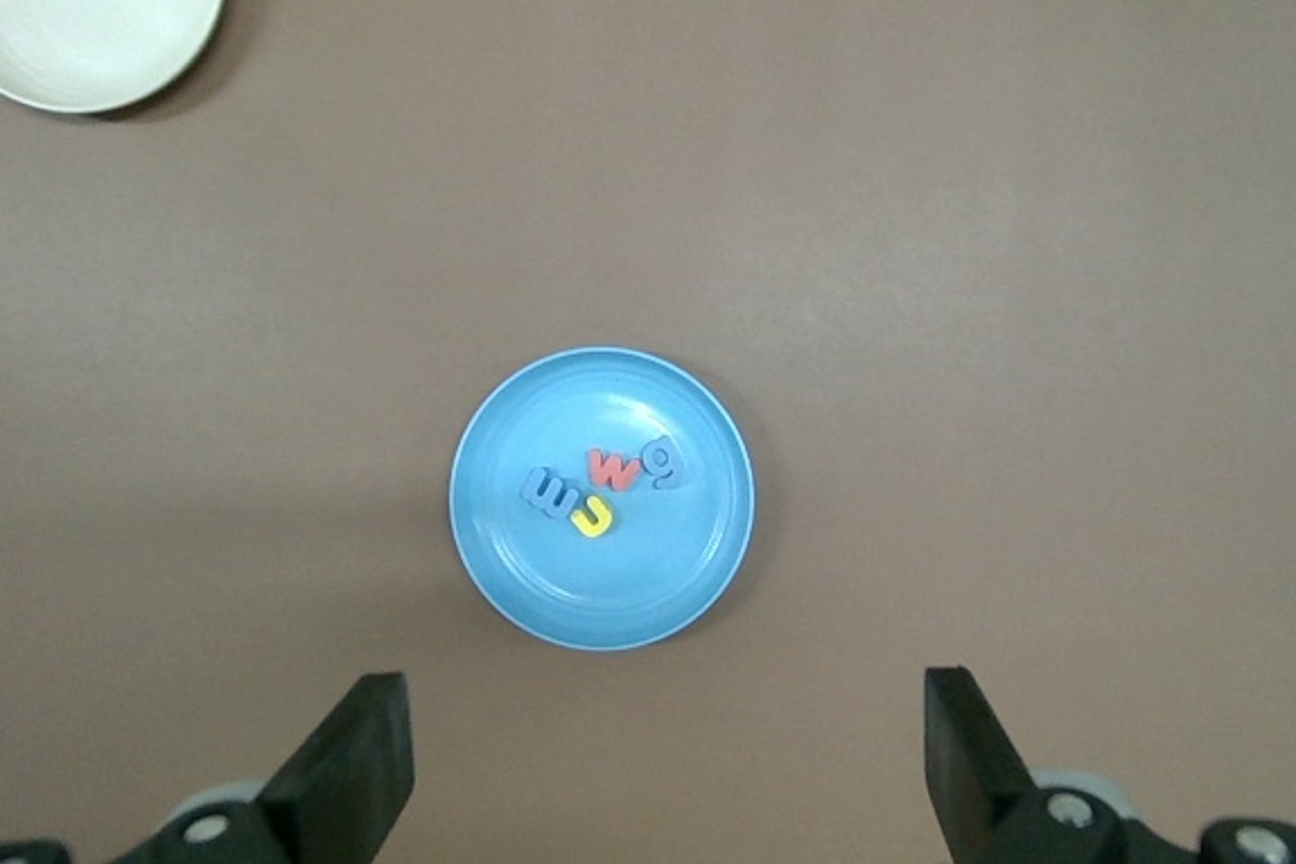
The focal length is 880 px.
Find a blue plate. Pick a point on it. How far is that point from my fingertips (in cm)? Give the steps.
Where the fingertips would meet: pixel (670, 682), depth ≈ 16.4 cm
Blue plate: pixel (594, 434), depth ≈ 58.2 cm
Ahead = object depth - fingertip depth = 58.2 - 16.4 = 41.8 cm
Right of the fingertips ≈ -7.8 cm
Down from the fingertips ≈ -1.3 cm
Distance = √(ahead² + right² + down²) = √(41.8² + (-7.8)² + (-1.3)²) = 42.5 cm
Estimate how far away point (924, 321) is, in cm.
58.6
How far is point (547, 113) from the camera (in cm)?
58.9
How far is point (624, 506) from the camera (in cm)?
58.1
